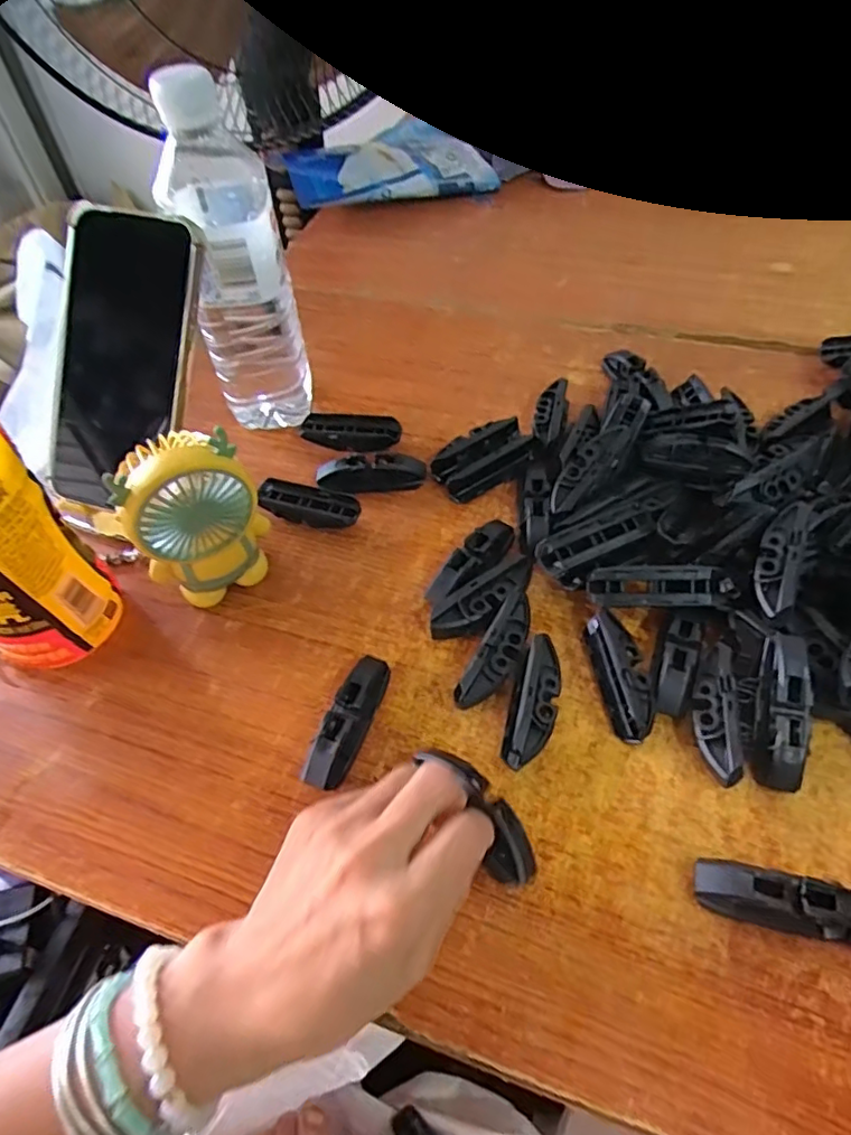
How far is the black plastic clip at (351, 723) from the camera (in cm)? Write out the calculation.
Edges: (376, 658), (317, 789)
True span: about 7.4 cm
Apparent span = sqrt((376 - 317)^2 + (789 - 658)^2) = 144 px
Focal length: about 640 px
Distance from the camera = focal length * true span / apparent span = 640 * 7.4 / 144 = 32.9 cm
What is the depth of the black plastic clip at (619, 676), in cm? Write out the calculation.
Edges: (599, 609), (641, 742)
True span: about 7.3 cm
Apparent span = sqrt((641 - 599)^2 + (742 - 609)^2) = 139 px
Distance from the camera = focal length * true span / apparent span = 640 * 7.3 / 139 = 33.6 cm
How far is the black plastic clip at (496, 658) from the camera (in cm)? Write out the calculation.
Edges: (526, 594), (463, 710)
True span: about 7.1 cm
Apparent span = sqrt((526 - 463)^2 + (710 - 594)^2) = 132 px
Distance from the camera = focal length * true span / apparent span = 640 * 7.1 / 132 = 34.4 cm
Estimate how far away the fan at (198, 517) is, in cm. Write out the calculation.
Edges: (138, 446), (219, 603)
True span: about 9.8 cm
Apparent span = sqrt((219 - 138)^2 + (603 - 446)^2) = 177 px
Distance from the camera = focal length * true span / apparent span = 640 * 9.8 / 177 = 35.4 cm
